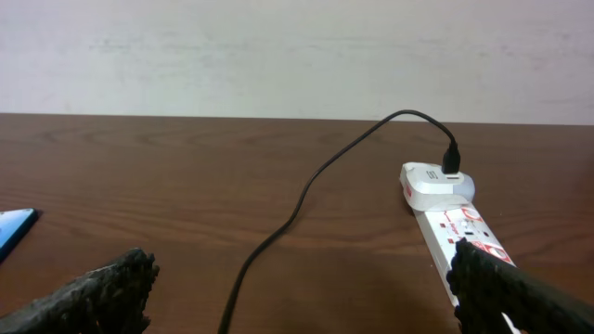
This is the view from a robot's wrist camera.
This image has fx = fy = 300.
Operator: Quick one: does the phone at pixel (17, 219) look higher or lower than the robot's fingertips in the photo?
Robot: Higher
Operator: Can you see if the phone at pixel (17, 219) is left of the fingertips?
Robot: Yep
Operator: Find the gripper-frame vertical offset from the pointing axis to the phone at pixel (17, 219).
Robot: Down by 134 mm
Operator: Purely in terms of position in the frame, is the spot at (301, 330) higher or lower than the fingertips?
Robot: Lower
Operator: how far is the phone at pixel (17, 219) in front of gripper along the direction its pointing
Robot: 221 mm
